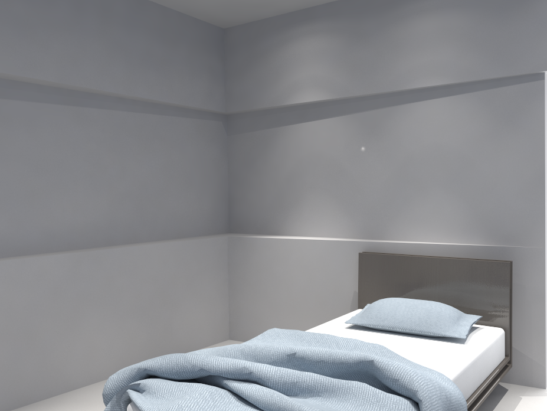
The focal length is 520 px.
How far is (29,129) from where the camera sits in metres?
3.32

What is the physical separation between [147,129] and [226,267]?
1346 mm

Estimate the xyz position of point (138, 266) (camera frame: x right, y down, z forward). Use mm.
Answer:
(-987, 442, 3809)

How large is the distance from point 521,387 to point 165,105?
328 centimetres

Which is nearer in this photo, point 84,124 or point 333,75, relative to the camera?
point 84,124

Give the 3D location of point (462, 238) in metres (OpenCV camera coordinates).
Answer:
(1.30, 0.23, 3.62)

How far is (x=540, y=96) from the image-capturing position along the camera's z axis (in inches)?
130

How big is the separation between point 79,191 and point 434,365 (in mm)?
2533

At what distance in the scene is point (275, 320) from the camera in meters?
4.31

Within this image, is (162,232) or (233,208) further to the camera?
(233,208)

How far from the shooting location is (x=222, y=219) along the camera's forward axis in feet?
15.8

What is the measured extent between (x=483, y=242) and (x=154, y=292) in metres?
2.37

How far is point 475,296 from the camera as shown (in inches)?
132

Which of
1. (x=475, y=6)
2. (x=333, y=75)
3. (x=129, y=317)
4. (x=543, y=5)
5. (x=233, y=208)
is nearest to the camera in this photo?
(x=543, y=5)

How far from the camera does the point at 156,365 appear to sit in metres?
2.23

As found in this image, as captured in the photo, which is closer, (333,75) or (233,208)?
(333,75)

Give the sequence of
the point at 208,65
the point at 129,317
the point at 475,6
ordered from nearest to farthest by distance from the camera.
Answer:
the point at 475,6
the point at 129,317
the point at 208,65

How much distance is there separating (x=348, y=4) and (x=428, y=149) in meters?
1.28

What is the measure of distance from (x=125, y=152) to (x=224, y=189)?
3.76 ft

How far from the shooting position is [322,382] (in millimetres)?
2066

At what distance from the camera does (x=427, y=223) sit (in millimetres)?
3764

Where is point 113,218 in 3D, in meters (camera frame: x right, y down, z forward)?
(-1.18, 0.09, 3.84)

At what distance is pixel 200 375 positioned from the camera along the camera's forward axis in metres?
2.18
